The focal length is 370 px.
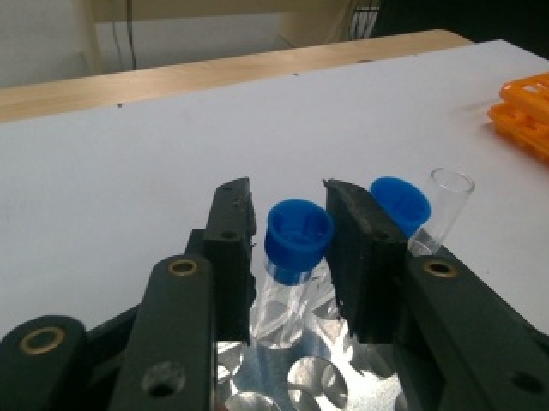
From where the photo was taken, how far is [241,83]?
15.62 inches

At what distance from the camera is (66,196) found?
9.74 inches

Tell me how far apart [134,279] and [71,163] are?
0.396 ft

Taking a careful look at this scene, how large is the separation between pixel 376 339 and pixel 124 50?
62.92 inches

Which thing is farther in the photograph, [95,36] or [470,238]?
[95,36]

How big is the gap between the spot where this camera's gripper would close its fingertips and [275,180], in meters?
0.181

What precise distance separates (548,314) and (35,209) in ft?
1.095

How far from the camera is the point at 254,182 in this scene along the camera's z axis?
287mm

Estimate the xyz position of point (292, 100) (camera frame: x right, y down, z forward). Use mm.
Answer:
(18, -109, 386)

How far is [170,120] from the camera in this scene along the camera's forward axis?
32.9cm

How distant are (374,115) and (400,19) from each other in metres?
1.227

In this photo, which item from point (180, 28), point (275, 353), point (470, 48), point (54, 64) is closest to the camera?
point (275, 353)

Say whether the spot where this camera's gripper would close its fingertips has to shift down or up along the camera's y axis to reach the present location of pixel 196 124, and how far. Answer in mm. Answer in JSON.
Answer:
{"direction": "up", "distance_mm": 80}

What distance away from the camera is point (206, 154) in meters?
0.302

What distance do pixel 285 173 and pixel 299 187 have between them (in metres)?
0.019

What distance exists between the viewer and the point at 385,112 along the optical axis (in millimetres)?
395

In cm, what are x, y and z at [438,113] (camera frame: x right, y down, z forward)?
(17.4, -9.8, 40.8)

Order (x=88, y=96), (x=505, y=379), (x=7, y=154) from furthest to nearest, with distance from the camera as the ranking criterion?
1. (x=88, y=96)
2. (x=7, y=154)
3. (x=505, y=379)

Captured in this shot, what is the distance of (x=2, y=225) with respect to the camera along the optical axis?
0.729 ft

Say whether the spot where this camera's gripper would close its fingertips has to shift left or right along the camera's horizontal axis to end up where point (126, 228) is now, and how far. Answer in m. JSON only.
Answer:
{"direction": "left", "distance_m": 0.100}

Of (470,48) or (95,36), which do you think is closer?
(470,48)

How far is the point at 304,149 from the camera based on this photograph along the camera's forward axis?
32.7cm

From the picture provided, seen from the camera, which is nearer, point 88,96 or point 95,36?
point 88,96

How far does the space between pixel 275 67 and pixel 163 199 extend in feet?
0.948

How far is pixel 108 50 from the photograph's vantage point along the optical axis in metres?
1.408

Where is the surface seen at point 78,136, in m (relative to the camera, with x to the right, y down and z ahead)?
(-0.162, -0.057, 0.295)

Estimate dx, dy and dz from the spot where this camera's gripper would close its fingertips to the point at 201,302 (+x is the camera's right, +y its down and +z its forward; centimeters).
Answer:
(-1.5, 0.9, -5.4)
